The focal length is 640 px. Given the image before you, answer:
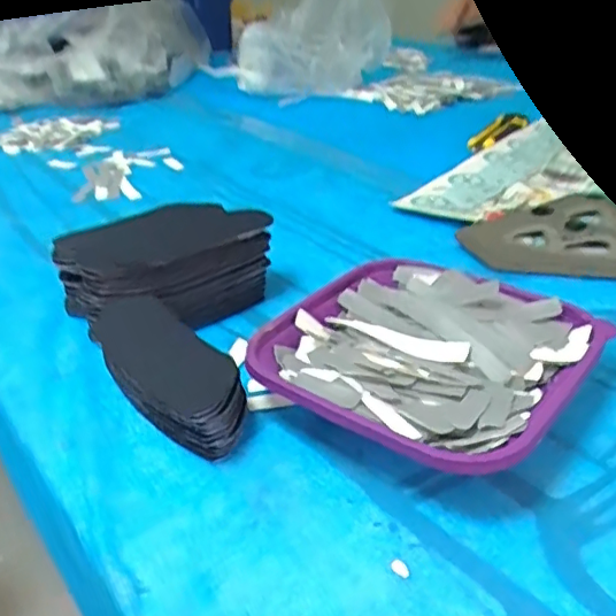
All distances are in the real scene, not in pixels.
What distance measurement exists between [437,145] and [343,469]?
851 mm

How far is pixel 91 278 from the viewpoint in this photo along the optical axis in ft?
1.539

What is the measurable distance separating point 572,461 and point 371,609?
0.155 metres

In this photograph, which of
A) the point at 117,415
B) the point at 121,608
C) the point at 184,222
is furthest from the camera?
the point at 184,222

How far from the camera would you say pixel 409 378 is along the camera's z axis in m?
0.392

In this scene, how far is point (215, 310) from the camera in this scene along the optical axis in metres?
0.517

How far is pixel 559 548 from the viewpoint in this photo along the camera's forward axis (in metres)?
0.320

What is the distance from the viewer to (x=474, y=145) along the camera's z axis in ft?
2.887

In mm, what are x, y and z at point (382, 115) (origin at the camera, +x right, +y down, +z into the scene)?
(133, -346, 1157)

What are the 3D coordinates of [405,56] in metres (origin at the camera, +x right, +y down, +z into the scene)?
(0.235, -0.607, 1.556)

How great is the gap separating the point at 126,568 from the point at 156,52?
4.648 feet

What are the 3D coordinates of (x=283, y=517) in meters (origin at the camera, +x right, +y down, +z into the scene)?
(-0.013, 0.113, 0.343)

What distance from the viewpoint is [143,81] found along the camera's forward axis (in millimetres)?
1420

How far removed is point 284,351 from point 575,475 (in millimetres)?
190

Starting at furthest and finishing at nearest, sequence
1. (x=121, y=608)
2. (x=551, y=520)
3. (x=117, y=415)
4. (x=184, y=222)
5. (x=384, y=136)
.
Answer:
(x=384, y=136) > (x=184, y=222) > (x=117, y=415) > (x=551, y=520) > (x=121, y=608)

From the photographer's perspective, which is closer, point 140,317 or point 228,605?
point 228,605

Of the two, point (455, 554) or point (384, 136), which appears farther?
point (384, 136)

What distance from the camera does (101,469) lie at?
371mm

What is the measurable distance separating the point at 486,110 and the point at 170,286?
87.6 centimetres

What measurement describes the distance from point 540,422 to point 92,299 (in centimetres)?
32.0

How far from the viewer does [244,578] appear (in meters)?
0.305

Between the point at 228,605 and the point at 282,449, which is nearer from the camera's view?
the point at 228,605

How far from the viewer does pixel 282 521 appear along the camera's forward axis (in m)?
0.341
